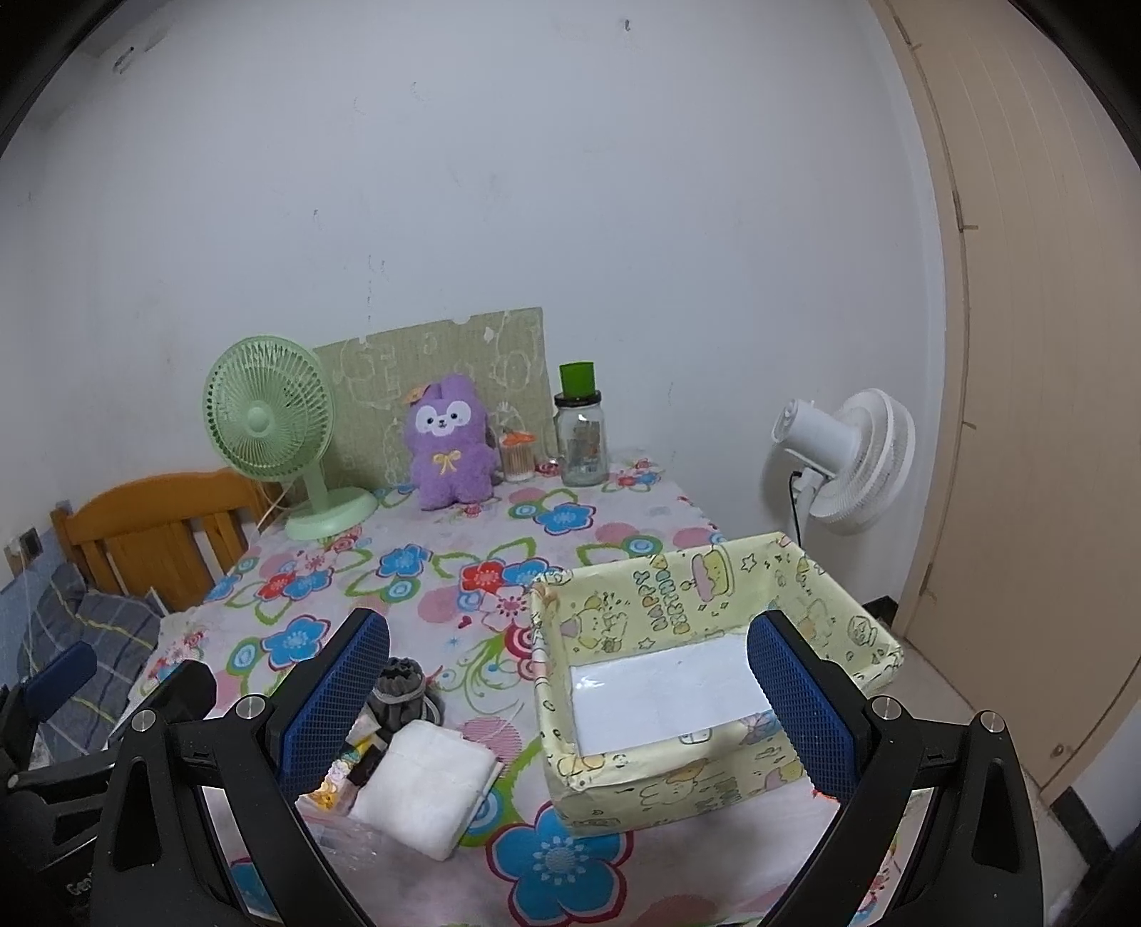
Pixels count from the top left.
A point one quarter of the way from the white floor fan toward the purple plush toy lies on which side of the white floor fan, right or left?

left

Suppose I flip the picture like a mirror. Where does the white floor fan land relative to the purple plush toy: left or right?

left

Which one would be too big for the other's tight-fitting case, the white towel at (433, 777) or the purple plush toy?

the purple plush toy

